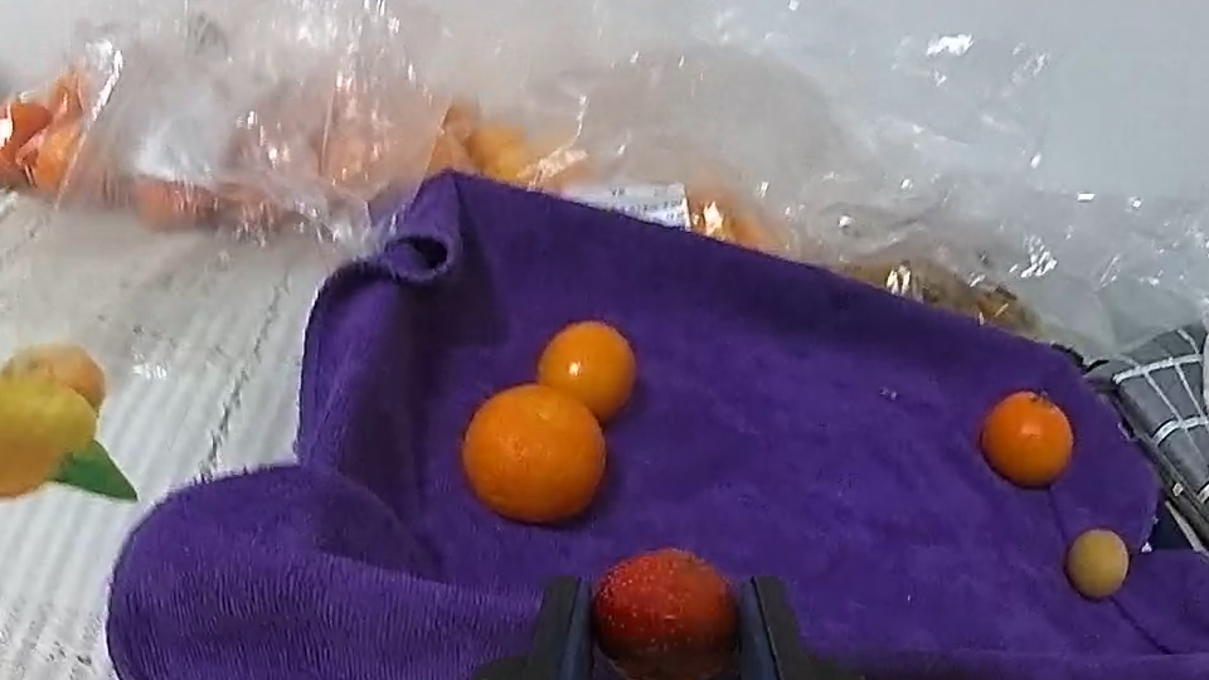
Q: Starting from the centre of the picture, which direction leads toward the purple towel seen at <799, 427>, right or left?
A: right
Q: With y measured upward from the image's bottom edge, which of the red fruit seen at <665, 620> or the orange seen at <533, 456> comes first when sorting by y ascending?
A: the red fruit
Q: If this image were projected onto a see-through screen, is the grey checked cloth seen at <1155, 382> on the left or right for viewers behind the screen?
A: left
